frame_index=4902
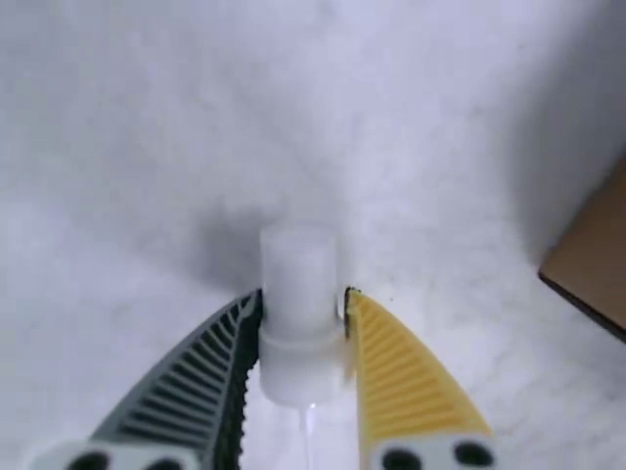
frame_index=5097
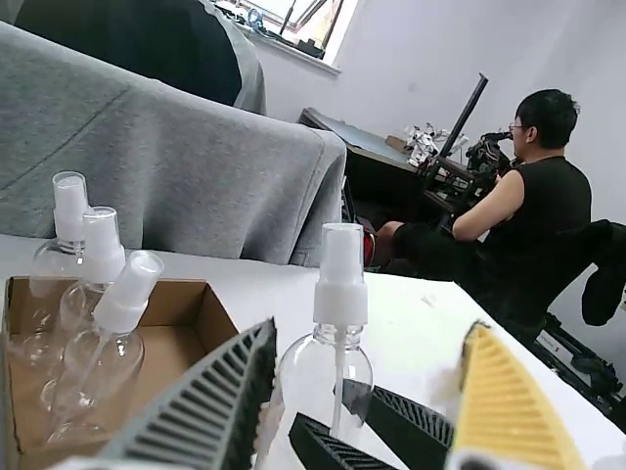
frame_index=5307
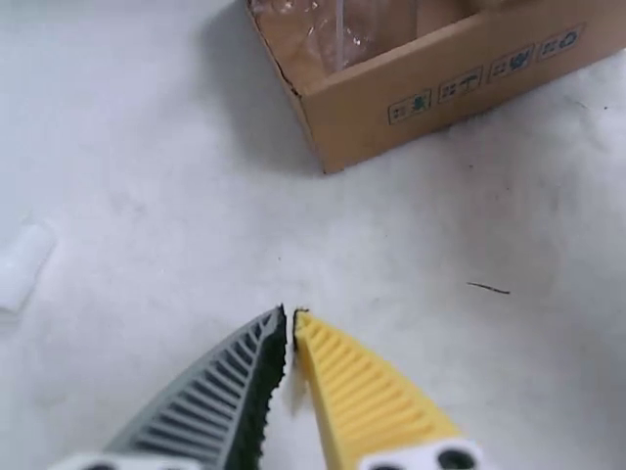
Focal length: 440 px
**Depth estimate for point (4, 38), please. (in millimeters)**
Its depth is about 290 mm.

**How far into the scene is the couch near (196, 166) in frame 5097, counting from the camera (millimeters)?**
The camera is 525 mm from the couch near (196, 166) in frame 5097.

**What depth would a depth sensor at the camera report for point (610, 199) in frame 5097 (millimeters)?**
Maybe 2417 mm.

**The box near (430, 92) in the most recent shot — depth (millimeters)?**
167 mm.

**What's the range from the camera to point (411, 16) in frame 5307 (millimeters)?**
I'd estimate 213 mm.

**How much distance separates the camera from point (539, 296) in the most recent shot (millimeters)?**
About 154 mm from the camera.

